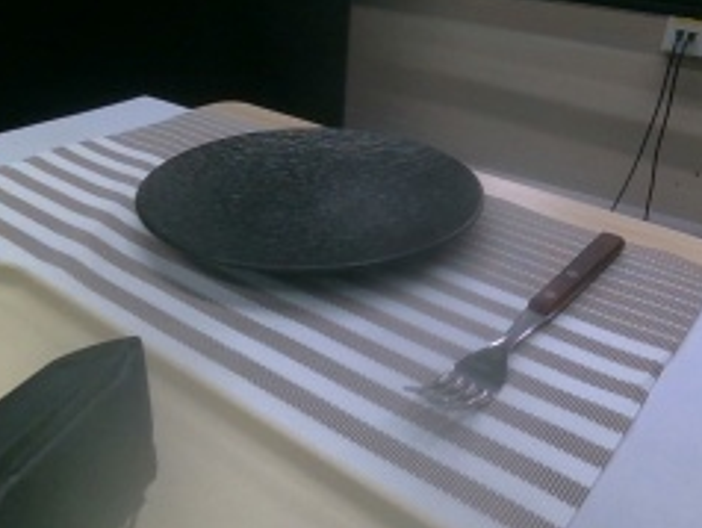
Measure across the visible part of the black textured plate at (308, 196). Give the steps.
Physical size ≈ 19.9 cm
Edges: (137, 202), (482, 202)
Size in pixels = 482 − 137 = 345 px
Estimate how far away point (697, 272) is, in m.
0.372
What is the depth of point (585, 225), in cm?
45.3
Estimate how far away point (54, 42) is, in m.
0.815
